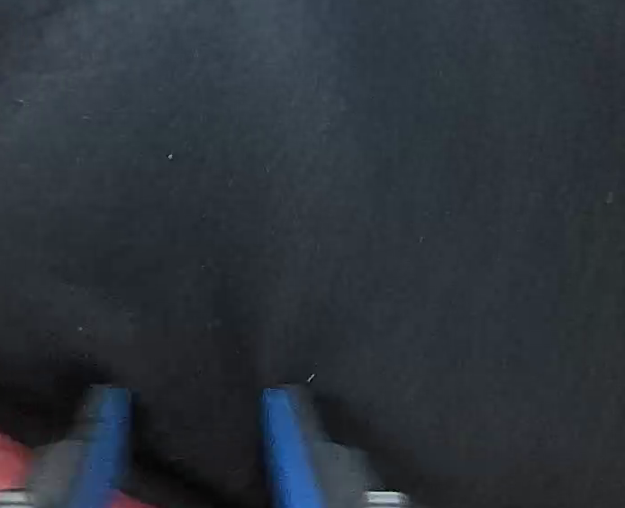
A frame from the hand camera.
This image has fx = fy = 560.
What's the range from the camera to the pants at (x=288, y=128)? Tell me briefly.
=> It's roughly 0.120 metres from the lens.
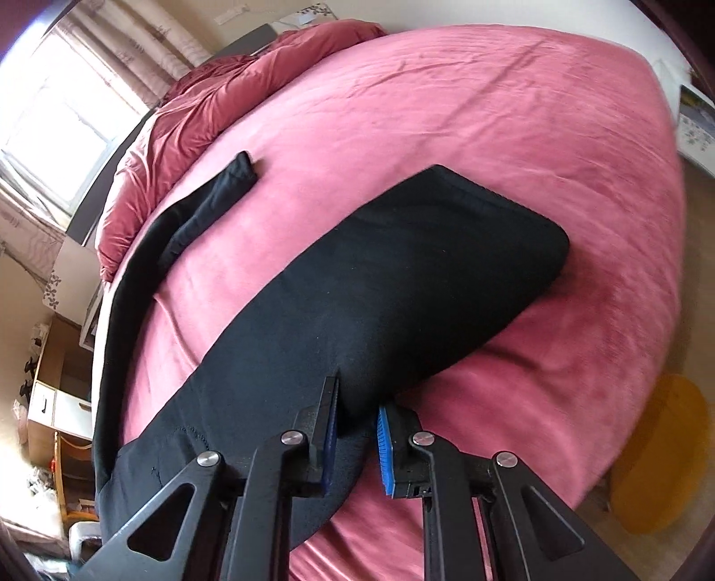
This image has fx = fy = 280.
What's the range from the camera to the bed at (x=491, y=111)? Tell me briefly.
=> It's roughly 0.210 metres from the lens.
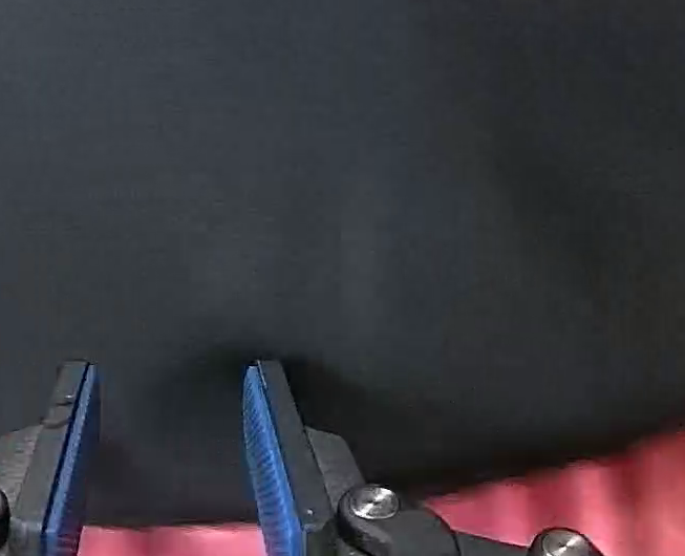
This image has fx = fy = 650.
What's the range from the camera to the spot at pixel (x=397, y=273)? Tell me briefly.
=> It's roughly 0.124 metres from the lens.
